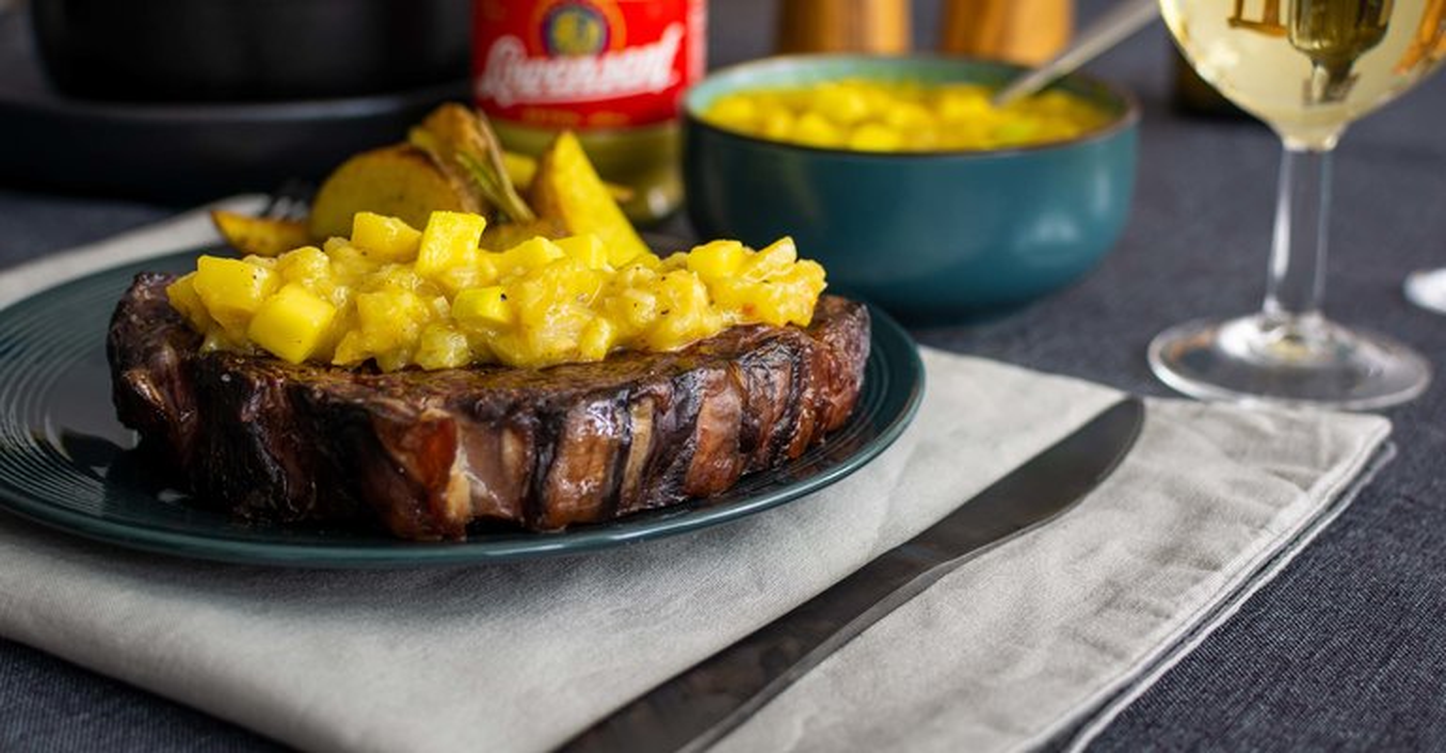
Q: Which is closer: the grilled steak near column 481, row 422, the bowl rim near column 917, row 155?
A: The grilled steak.
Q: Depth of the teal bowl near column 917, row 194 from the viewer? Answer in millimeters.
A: 762 mm.
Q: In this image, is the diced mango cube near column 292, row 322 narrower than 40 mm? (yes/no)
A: Yes.
